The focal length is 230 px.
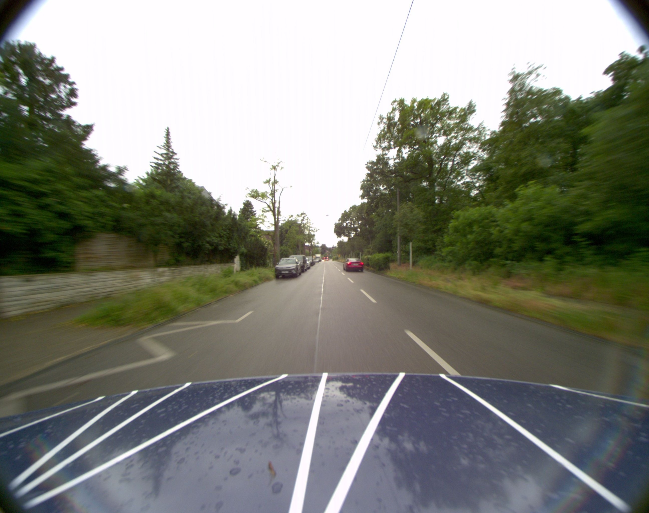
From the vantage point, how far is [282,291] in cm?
1165

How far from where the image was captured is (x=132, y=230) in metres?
10.2

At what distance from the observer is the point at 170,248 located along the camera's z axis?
1299cm

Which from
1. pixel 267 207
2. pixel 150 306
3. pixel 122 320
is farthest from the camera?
pixel 267 207

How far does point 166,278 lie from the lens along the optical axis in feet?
39.6

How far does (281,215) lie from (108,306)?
21.1 metres

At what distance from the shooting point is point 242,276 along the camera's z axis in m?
14.2

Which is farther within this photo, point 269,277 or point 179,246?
point 269,277

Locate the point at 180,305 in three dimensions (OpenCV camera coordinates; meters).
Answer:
(-4.47, 1.43, 7.03)

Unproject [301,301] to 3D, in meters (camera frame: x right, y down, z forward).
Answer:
(-0.95, 1.65, 8.85)

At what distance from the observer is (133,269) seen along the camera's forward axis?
10466 millimetres

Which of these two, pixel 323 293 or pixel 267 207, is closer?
pixel 323 293

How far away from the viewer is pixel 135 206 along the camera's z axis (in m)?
11.8

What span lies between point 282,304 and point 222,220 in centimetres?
1050

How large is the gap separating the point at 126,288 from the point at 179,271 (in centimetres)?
355

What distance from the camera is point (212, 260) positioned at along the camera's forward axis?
17.8 m

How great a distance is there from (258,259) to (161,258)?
16.5 metres

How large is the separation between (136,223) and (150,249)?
130cm

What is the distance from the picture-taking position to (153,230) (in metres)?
10.5

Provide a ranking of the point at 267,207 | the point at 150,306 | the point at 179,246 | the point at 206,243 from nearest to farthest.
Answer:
the point at 150,306
the point at 179,246
the point at 206,243
the point at 267,207

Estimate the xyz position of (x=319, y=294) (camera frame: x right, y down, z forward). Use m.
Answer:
(-0.28, 1.59, 10.22)

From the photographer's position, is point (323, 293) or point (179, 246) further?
point (179, 246)

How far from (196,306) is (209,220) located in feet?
23.6
